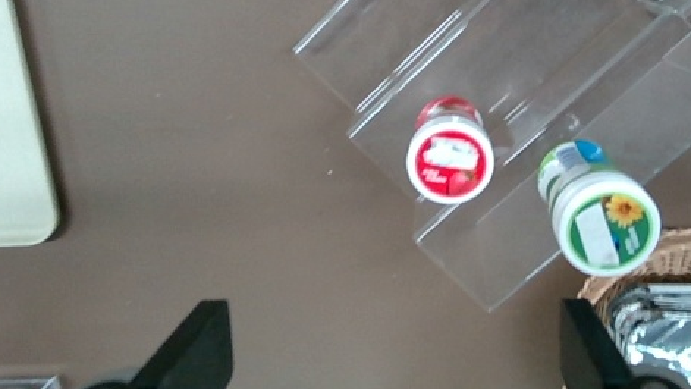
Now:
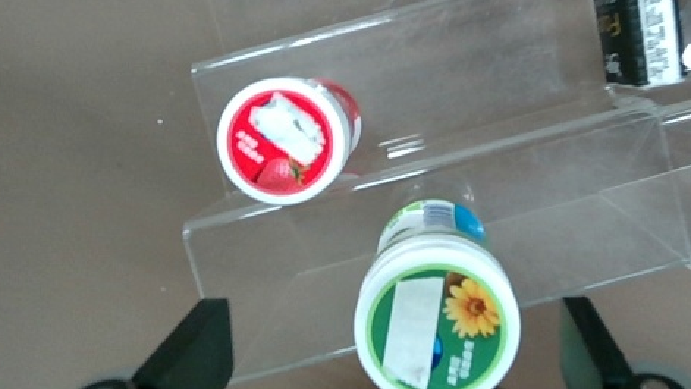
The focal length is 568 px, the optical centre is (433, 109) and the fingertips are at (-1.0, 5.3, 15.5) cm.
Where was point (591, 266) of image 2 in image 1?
[682, 133]
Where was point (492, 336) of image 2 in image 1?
[642, 219]
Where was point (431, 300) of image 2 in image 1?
[598, 217]
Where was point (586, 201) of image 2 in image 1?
[658, 95]
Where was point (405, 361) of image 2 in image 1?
[600, 254]
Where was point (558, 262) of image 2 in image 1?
[658, 141]
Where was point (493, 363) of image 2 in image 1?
[650, 231]
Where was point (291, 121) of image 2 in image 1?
[450, 148]
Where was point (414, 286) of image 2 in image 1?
[585, 215]
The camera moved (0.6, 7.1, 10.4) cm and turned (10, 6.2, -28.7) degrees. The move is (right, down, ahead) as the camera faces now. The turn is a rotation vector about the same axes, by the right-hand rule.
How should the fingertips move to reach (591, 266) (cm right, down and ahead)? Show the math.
In image 1: (682, 133)
Lens distortion: small
Without the rotation = (682, 133) rotated by (-10, -6.2, 28.7) degrees = (556, 331)
Shift in y = 331 - 266 = 65 px
Pixels from centre = 331 - 109 = 222 px
Depth = (focal length * move down - pixels from centre * move ahead) / shift = (568 * 7.1 - 222 * 10.4) / 65 = (4032.8 - 2308.8) / 65 = 1724 / 65 = 26.5 cm
Right of the camera = (x - centre x) * depth / focal length = (591 - 433) * 26.5 / 568 = 7.4 cm
Down from the camera = (y - centre y) * depth / focal length = (266 - 109) * 26.5 / 568 = 7.3 cm
Offset = (right, down, depth) - fingertips = (7.4, 7.3, 26.5) - (-1.0, 5.3, 15.5) = (8.4, 2.0, 11.0) cm
Would closing now pinch that exact spot? no
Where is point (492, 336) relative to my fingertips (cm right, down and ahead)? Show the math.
In image 1: (642, 219)
Lens distortion: small
Without the rotation = (642, 219) rotated by (-10, -6.2, 28.7) degrees = (483, 395)
Shift in y = 395 - 336 = 59 px
Pixels from centre = 395 - 109 = 286 px
Depth = (focal length * move down - pixels from centre * move ahead) / shift = (568 * 7.1 - 286 * 10.4) / 59 = (4032.8 - 2974.4) / 59 = 1058.4 / 59 = 17.9 cm
Right of the camera = (x - centre x) * depth / focal length = (492 - 433) * 17.9 / 568 = 1.9 cm
Down from the camera = (y - centre y) * depth / focal length = (336 - 109) * 17.9 / 568 = 7.2 cm
Offset = (right, down, depth) - fingertips = (1.9, 7.2, 17.9) - (-1.0, 5.3, 15.5) = (2.9, 1.9, 2.4) cm
Would closing now pinch that exact spot? no
